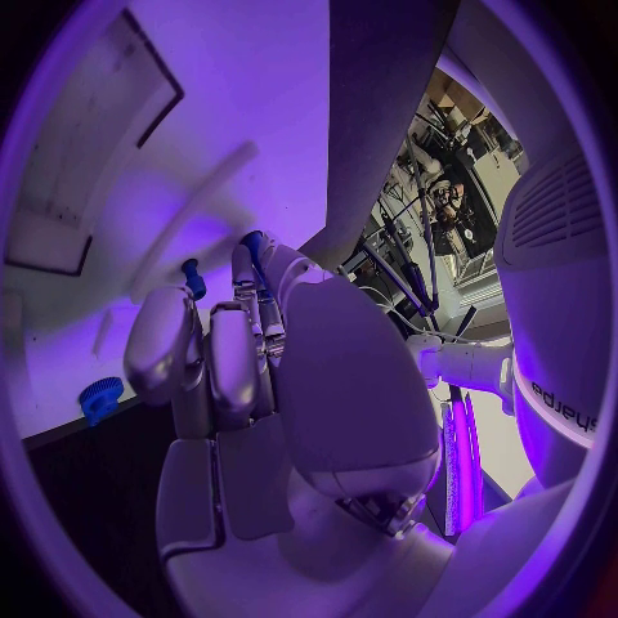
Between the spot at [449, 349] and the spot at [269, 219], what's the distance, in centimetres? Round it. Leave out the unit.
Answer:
48
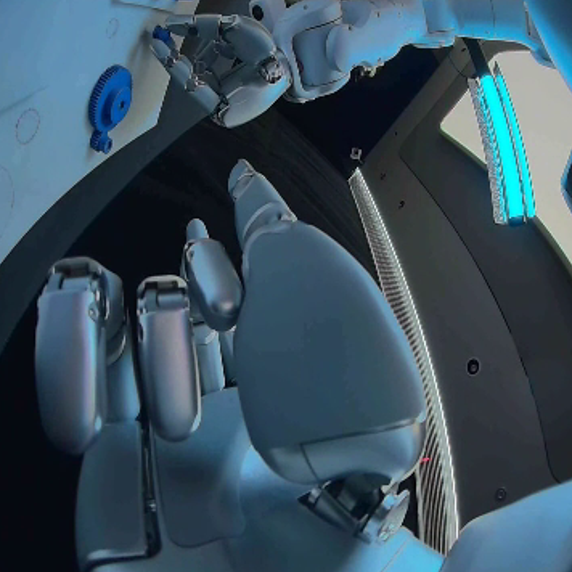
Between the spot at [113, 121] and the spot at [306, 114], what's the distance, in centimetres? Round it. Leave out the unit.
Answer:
282
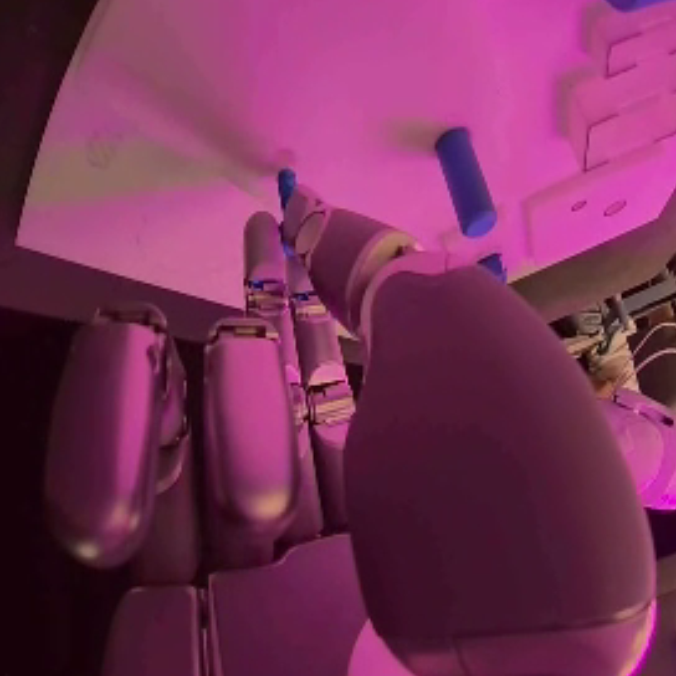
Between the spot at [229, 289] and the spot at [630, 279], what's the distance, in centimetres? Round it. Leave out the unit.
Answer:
66
